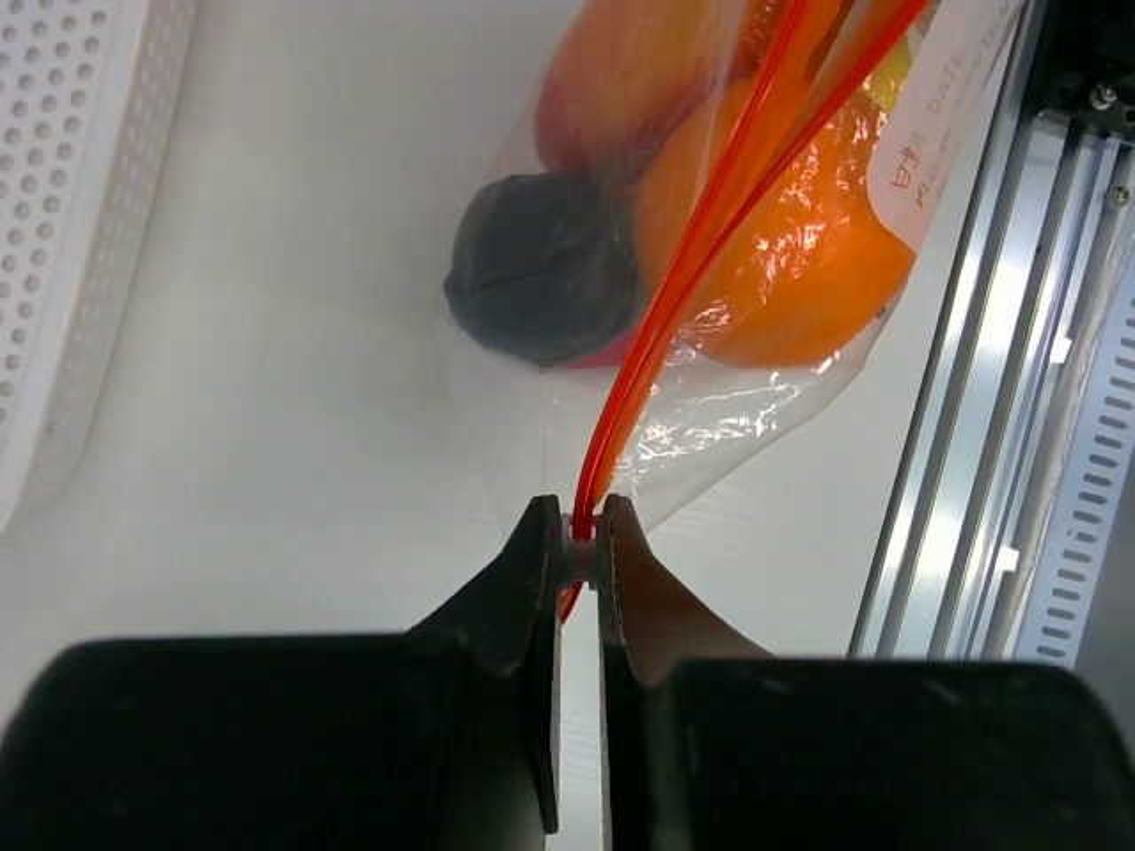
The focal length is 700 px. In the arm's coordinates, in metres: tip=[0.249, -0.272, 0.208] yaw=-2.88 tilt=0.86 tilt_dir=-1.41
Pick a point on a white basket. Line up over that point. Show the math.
White basket: pixel (112, 101)
Where the gripper would land: (541, 461)
Offset right in the image ≈ -0.145 m
Offset up in the image ≈ 0.126 m
Image right, in the arm's axes = (cos(yaw), sin(yaw)) = (cos(-2.88), sin(-2.88)) = (-0.966, -0.259)
Image up, in the arm's axes = (-sin(yaw), cos(yaw)) = (0.259, -0.966)
Move = offset right × image right + offset up × image up = -0.145 × (-0.966, -0.259) + 0.126 × (0.259, -0.966) = (0.173, -0.084) m
Goal = tip + move = (0.249, -0.272) + (0.173, -0.084) = (0.422, -0.356) m
Length of the move = √(0.173² + (-0.084)²) = 0.192 m
Lined up before moving (within 0.02 m)? 0.192 ≥ 0.02, so no
